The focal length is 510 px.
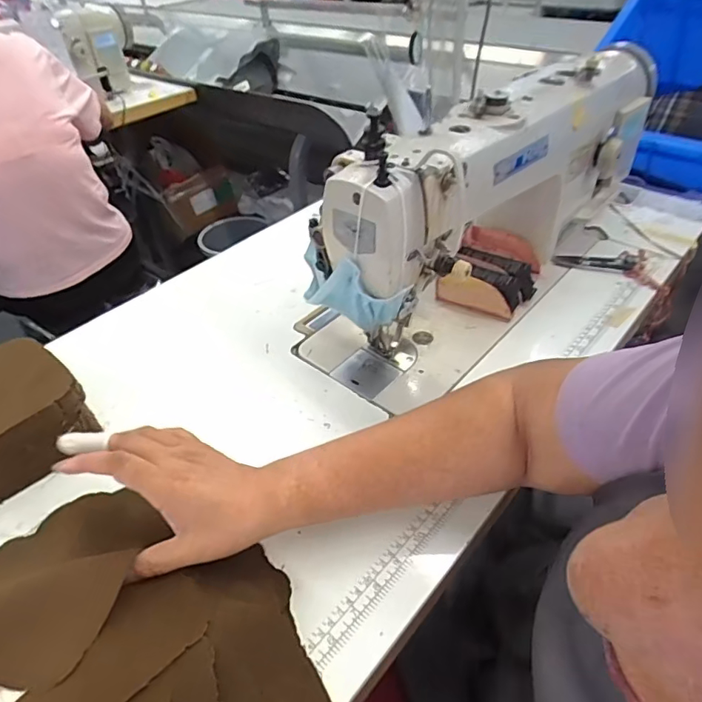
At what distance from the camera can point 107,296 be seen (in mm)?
1337

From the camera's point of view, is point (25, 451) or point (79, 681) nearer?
point (79, 681)

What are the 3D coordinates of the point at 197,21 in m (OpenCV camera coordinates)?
(-0.616, -1.322, 2.050)

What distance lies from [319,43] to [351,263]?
160.2 cm

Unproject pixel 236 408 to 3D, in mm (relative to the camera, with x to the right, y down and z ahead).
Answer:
(-125, 62, 557)

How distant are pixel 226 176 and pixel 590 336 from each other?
178.7cm

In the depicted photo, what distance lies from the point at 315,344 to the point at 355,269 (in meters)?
0.165

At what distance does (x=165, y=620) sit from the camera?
1.140 ft

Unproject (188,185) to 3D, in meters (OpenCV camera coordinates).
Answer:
(-0.577, -0.588, 1.817)

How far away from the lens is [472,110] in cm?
51.6

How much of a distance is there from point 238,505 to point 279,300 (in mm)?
361

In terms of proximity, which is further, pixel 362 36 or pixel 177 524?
pixel 362 36

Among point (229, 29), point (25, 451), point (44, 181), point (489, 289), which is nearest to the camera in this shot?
point (25, 451)

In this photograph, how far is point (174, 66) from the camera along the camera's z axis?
213.1 centimetres

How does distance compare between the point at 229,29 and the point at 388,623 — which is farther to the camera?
the point at 229,29

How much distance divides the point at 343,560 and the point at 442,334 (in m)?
0.297

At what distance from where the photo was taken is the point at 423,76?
50.21 inches

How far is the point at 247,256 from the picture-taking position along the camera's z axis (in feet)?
2.533

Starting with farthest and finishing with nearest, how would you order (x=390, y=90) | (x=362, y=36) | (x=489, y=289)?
(x=362, y=36), (x=390, y=90), (x=489, y=289)

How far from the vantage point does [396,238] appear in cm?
44.6

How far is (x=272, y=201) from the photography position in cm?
204.5

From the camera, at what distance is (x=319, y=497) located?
0.384 m

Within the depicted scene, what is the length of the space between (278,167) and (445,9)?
0.959 metres
